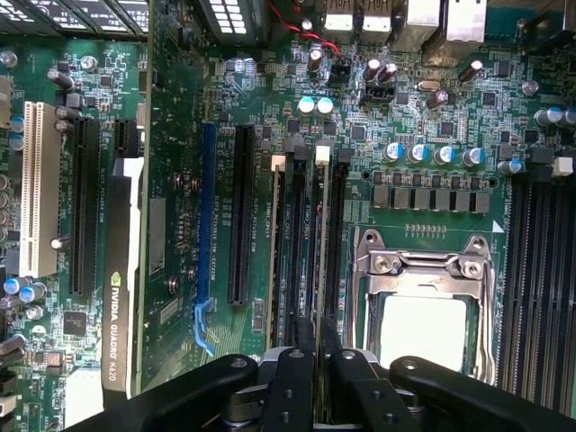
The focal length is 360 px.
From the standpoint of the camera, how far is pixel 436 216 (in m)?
0.183

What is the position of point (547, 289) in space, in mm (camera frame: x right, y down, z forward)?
(136, 36, 183)

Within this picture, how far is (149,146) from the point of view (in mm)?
114

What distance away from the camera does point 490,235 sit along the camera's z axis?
18.4 centimetres

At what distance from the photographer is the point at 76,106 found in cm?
18.1

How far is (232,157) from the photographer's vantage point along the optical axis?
0.184 metres

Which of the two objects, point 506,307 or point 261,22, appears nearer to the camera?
point 261,22

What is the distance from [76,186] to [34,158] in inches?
0.88

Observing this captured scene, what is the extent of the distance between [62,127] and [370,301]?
0.176 metres

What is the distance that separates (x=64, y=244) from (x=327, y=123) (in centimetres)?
14.6

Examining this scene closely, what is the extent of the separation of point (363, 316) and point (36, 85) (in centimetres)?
20.8

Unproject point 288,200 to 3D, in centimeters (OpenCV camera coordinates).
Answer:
(0.1, -1.0, 18.1)

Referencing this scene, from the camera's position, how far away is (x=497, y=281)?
0.605ft

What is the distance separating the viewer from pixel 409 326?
0.588ft

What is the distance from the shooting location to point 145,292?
0.383ft

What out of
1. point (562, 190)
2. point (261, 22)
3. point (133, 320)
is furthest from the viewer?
point (562, 190)

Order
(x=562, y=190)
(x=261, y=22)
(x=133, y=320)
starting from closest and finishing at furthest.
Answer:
(x=133, y=320), (x=261, y=22), (x=562, y=190)

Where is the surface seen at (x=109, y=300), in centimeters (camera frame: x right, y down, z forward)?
(-5.9, 2.6, 11.6)

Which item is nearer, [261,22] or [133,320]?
[133,320]

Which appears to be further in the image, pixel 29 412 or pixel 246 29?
pixel 29 412

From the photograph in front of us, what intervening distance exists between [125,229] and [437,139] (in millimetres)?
154

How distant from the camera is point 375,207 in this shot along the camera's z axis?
0.183 meters

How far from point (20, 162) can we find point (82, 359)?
108mm
